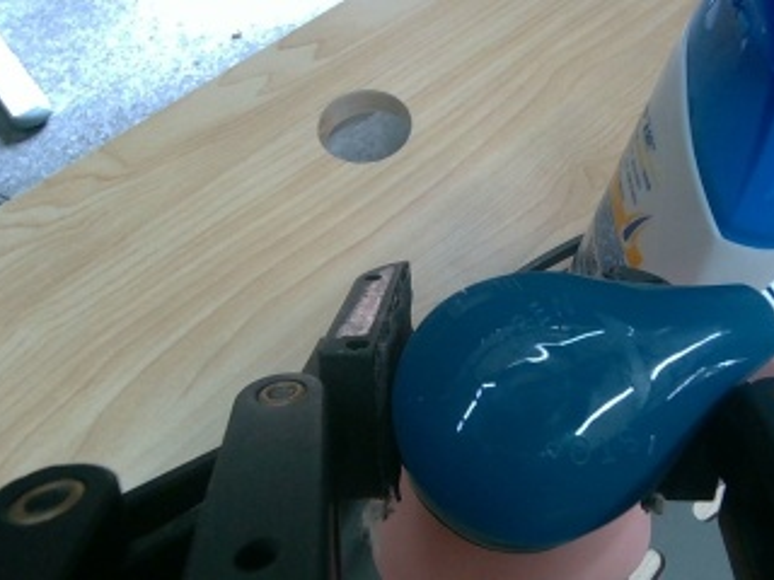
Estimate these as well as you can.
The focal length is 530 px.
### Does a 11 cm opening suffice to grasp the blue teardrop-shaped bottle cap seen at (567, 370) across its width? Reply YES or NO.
YES.

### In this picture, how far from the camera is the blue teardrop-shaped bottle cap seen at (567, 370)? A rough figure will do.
Roughly 7 cm.

